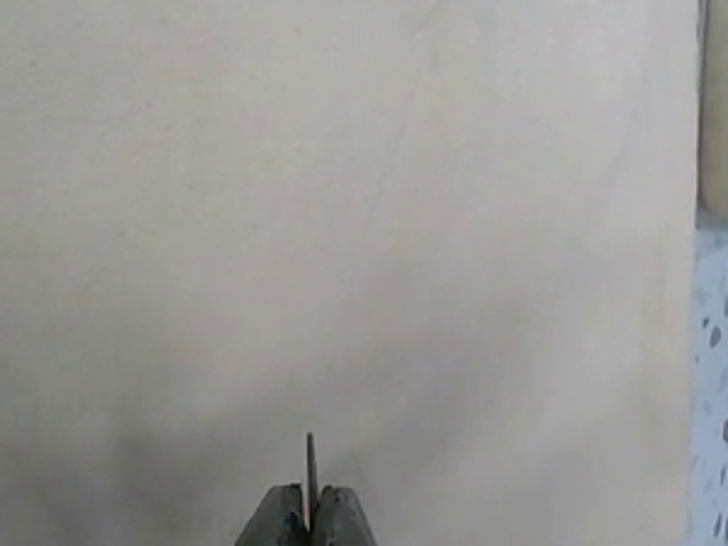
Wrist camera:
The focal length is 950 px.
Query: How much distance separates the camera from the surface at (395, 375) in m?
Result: The surface at (395, 375) sits about 0.253 m away.
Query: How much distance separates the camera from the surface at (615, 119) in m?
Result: That's 0.360 m.
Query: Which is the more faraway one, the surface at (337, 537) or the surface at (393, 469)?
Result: The more distant is the surface at (393, 469).
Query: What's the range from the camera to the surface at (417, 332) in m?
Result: 0.259 m, roughly.
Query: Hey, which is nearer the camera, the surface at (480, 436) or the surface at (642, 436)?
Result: The surface at (480, 436) is nearer the lens.
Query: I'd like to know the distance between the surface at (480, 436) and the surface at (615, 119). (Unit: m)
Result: Somewhere around 0.140 m.
